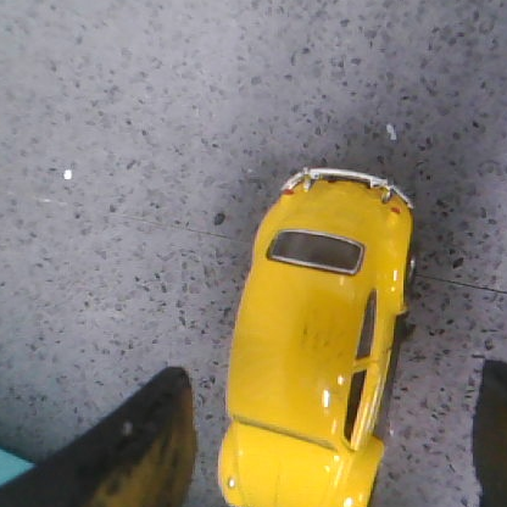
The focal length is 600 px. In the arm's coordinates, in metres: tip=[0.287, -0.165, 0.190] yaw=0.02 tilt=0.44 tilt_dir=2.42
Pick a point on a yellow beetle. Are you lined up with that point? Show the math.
Yellow beetle: pixel (323, 301)
Where the gripper would land: (383, 378)
Error right in the picture ≈ -0.013 m
Error up in the picture ≈ 0.022 m
Picture right, in the arm's axes = (cos(yaw), sin(yaw)) = (cos(0.02), sin(0.02)) = (1.000, 0.020)
Picture up, in the arm's axes = (-sin(yaw), cos(yaw)) = (-0.020, 1.000)
Move = error right × picture right + error up × picture up = -0.013 × (1.000, 0.020) + 0.022 × (-0.020, 1.000) = (-0.013, 0.022) m
Target = tip + move = (0.287, -0.165) + (-0.013, 0.022) = (0.274, -0.143) m
Distance to move = √((-0.013)² + 0.022²) = 0.026 m
Lined up (within 0.02 m)? 0.026 ≥ 0.02, so no
